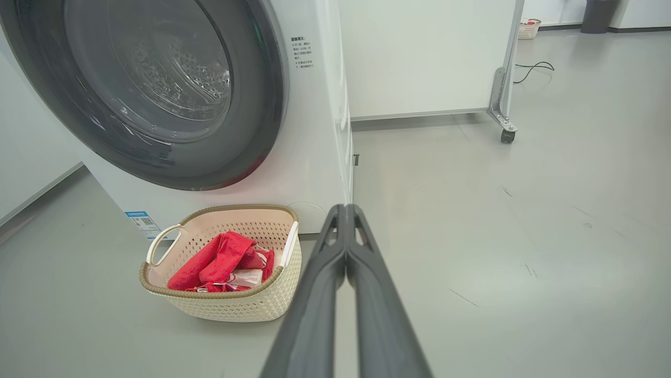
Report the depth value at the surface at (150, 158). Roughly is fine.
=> 49 cm or so.
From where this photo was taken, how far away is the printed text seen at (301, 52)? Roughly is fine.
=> 40 cm.
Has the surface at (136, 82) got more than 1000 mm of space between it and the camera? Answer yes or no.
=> No.
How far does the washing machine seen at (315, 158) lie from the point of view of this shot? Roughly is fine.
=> Close to 52 cm.
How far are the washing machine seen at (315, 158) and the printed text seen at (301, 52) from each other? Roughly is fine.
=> About 19 cm, straight-line.
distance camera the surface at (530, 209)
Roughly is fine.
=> Close to 66 cm.
